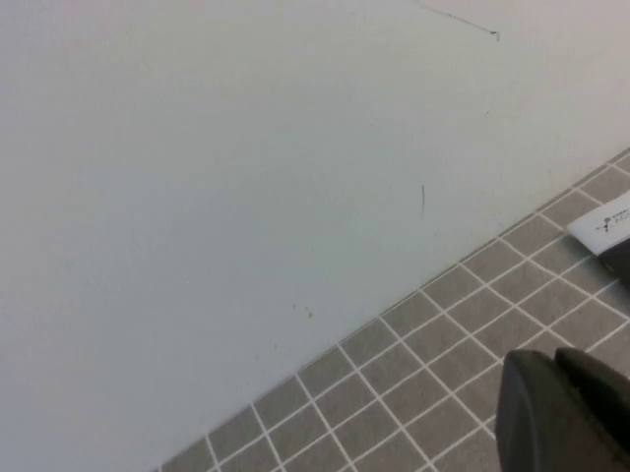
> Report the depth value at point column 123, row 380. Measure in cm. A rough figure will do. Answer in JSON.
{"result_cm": 52}
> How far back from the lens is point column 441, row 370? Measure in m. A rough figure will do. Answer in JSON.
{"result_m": 0.53}
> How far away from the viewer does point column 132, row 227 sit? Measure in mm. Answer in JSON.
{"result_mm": 463}
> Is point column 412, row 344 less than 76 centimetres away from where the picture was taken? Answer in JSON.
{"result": true}
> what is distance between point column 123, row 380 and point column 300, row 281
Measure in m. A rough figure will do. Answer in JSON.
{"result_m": 0.18}
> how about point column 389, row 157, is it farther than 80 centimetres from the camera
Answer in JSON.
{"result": false}
